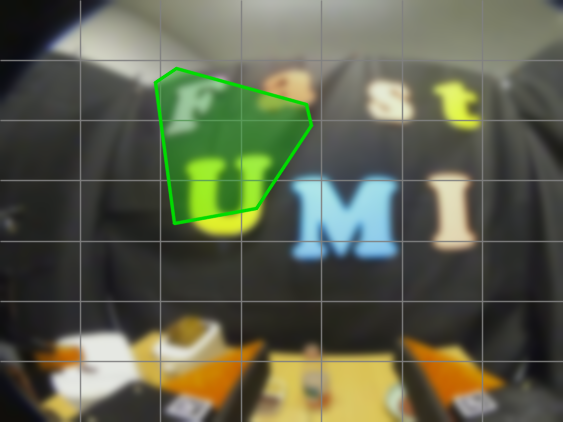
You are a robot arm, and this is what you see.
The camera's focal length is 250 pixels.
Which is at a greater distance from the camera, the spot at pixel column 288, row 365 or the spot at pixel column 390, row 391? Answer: spot at pixel column 288, row 365
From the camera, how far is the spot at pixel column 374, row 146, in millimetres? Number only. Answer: 831
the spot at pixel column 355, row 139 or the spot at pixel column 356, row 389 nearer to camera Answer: spot at pixel column 356, row 389
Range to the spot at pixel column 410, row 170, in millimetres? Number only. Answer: 788
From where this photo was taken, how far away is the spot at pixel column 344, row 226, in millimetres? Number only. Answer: 807
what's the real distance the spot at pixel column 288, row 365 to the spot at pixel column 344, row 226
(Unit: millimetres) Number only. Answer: 541
